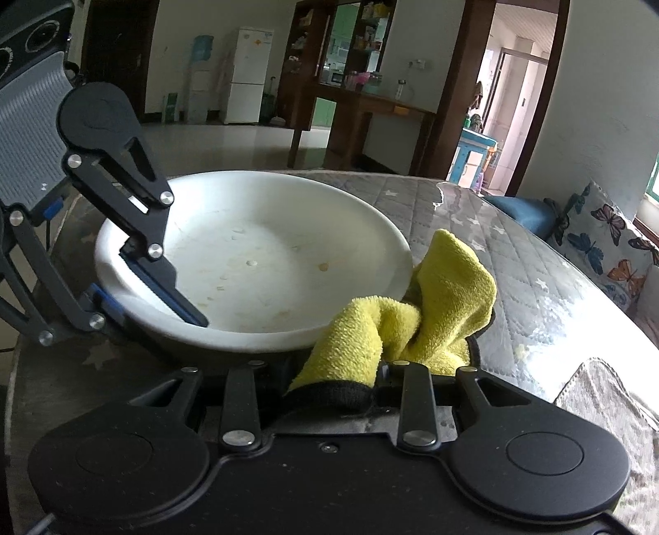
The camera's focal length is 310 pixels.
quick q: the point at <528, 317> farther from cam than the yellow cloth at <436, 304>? yes
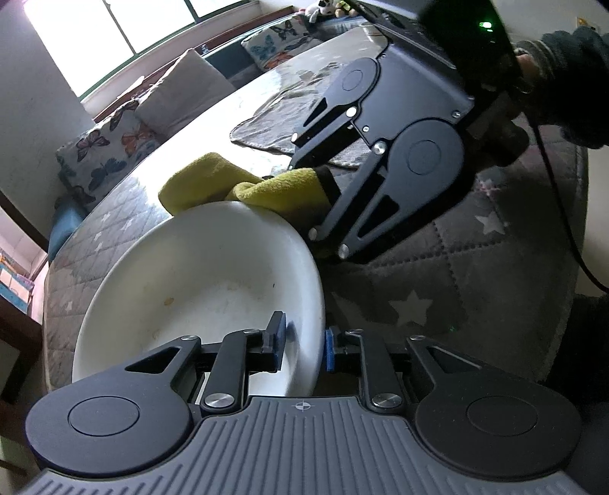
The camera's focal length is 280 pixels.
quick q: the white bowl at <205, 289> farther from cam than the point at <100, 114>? no
